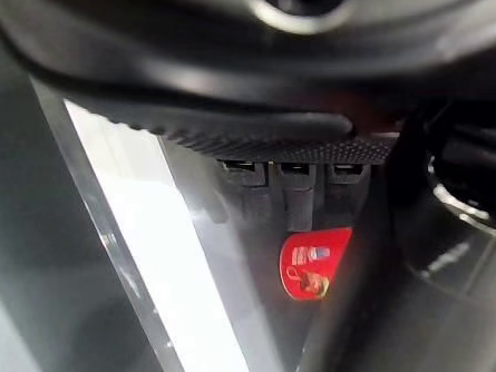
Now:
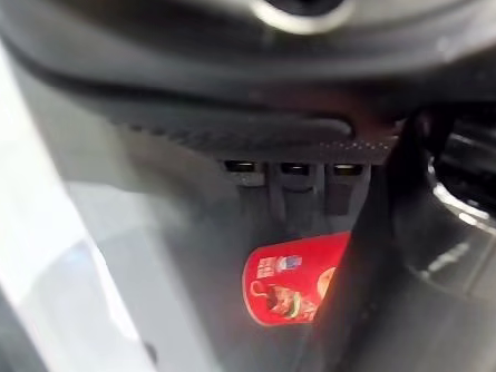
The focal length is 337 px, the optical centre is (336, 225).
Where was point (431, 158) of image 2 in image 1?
on the gripper
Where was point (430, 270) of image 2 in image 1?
on the gripper
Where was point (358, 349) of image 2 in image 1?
on the gripper
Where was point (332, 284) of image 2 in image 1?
on the gripper
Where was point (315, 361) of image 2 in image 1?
on the gripper
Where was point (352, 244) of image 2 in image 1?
on the gripper
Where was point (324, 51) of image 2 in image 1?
on the gripper
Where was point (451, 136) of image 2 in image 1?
on the gripper
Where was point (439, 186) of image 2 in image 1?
on the gripper
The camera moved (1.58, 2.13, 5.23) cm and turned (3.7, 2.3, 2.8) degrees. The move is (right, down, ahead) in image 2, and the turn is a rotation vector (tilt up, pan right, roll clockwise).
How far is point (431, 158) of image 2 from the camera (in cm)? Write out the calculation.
Match in image 1: it moves with the camera, so can't triangulate
Depth ≈ 5.8 cm
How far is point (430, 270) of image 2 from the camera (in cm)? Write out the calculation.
Match in image 1: it moves with the camera, so can't triangulate
Depth ≈ 5.7 cm
